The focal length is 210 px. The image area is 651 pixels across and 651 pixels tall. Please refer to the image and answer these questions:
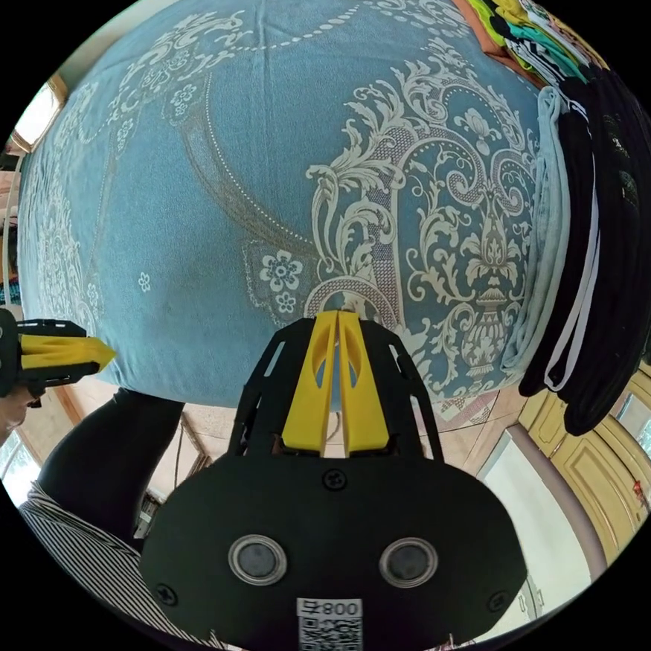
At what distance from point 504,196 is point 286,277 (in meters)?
0.275

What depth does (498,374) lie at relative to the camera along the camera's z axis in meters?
0.235

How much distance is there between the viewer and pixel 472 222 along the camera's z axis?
6.93 inches

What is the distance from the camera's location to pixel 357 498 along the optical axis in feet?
0.137

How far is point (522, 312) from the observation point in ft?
0.659

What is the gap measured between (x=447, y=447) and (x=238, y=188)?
5.405 feet

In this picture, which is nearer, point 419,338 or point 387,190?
point 387,190

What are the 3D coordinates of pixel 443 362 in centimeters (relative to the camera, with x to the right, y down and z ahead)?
(14.1, 4.6, 22.6)

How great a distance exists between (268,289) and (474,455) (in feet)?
6.303

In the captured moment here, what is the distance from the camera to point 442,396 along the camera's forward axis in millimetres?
242

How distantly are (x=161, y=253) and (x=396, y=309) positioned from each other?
0.279 m

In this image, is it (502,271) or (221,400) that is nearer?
(502,271)

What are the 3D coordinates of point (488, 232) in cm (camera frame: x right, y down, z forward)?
(18.3, -10.5, 17.7)

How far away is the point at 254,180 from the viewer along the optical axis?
17.3cm

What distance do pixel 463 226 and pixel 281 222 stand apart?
19.0 centimetres

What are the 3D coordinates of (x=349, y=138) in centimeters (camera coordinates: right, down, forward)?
(2.1, -18.3, 15.6)

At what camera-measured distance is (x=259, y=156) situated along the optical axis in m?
0.164

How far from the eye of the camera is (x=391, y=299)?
0.205m

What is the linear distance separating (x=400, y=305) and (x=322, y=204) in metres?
0.128

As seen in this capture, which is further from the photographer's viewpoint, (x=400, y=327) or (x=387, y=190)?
(x=400, y=327)

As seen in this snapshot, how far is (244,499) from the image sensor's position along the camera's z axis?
4.1 centimetres
